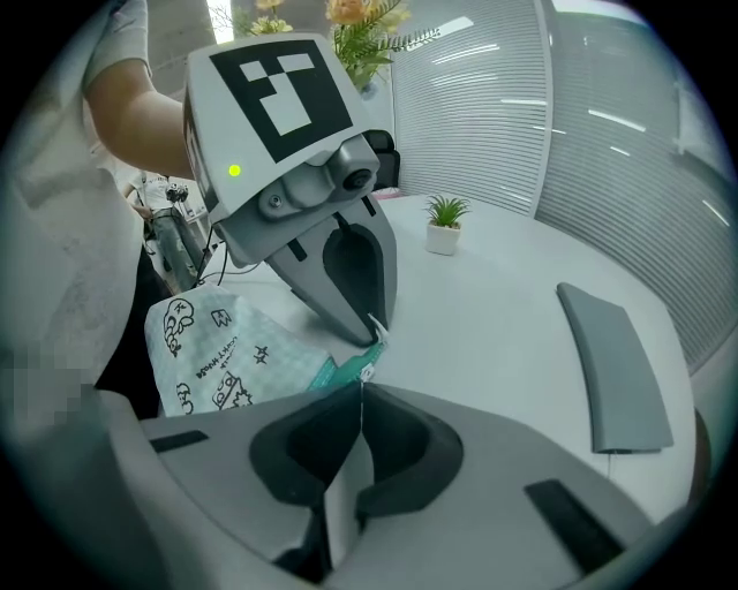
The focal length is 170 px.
So how far away from us is the spot at <266, 145> in this picture? Answer: It's roughly 6.6 centimeters from the lens.
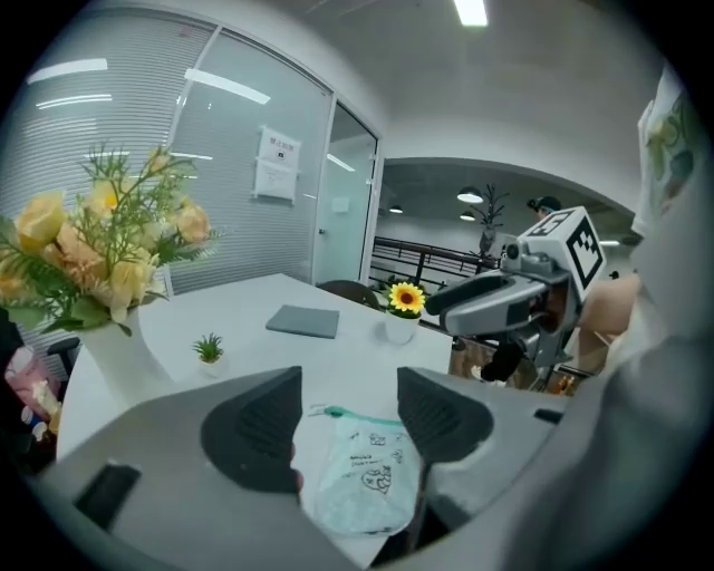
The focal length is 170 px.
So how far away from us is the spot at <422, 410> in this picture? Answer: It's roughly 6.8 centimeters from the lens.
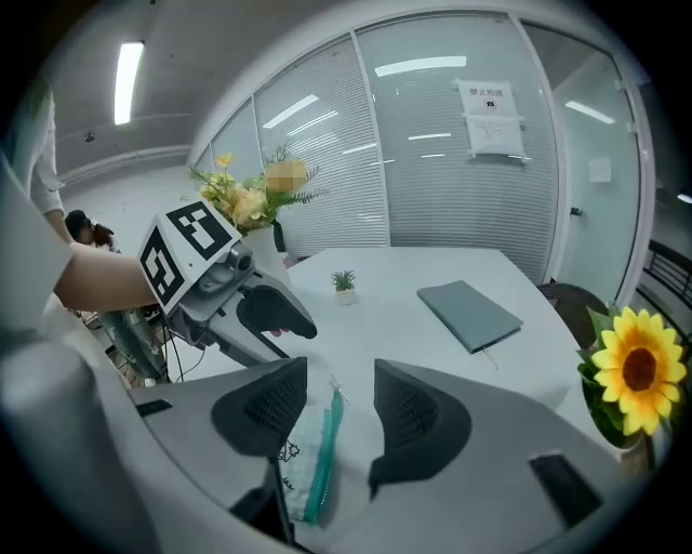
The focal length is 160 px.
So how far away from us is the spot at <355, 206> in this picture? Answer: It's roughly 107.6 centimeters from the lens.
